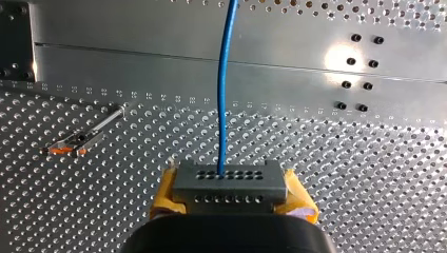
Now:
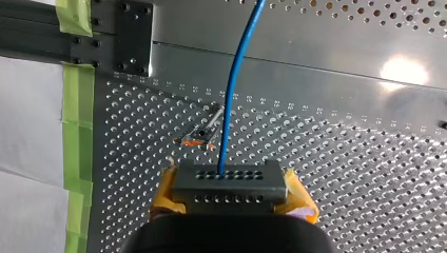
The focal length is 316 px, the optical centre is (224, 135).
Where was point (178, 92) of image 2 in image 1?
[71, 95]
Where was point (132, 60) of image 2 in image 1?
[14, 65]
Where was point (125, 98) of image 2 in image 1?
[14, 107]
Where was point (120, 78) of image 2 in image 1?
[5, 86]
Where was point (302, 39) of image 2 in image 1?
[192, 31]
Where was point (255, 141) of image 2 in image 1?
[162, 139]
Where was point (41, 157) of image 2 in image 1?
out of view
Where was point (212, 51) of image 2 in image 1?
[101, 48]
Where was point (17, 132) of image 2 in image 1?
out of view
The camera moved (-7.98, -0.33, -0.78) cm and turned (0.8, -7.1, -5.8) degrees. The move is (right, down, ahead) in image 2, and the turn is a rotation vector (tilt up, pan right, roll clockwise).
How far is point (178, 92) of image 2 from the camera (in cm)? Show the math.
Match in image 1: (71, 95)
Lens distortion: small
With the camera's turn undone = (71, 95) rotated by (-0.8, 7.1, 5.8) degrees = (121, 89)
Disparity in x = 121 − 178 = -57 px
Pixels from centre = 121 − 224 = -103 px
Depth = (focal length × move right − pixels from centre × move ahead) ÷ disparity = (316 × (-7.98) − (-103) × (-0.78)) ÷ (-57) = (-2521.68 − 80.34) ÷ (-57) = -2602.02 ÷ (-57) = 45.6 cm
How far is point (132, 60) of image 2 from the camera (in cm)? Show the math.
Match in image 1: (14, 65)
Lens distortion: small
With the camera's turn undone = (14, 65) rotated by (-0.8, 7.1, 5.8) degrees = (74, 57)
Disparity in x = 74 − 132 = -58 px
Pixels from centre = 74 − 224 = -150 px
Depth = (focal length × move right − pixels from centre × move ahead) ÷ disparity = (316 × (-7.98) − (-150) × (-0.78)) ÷ (-58) = (-2521.68 − 117) ÷ (-58) = -2638.68 ÷ (-58) = 45.5 cm
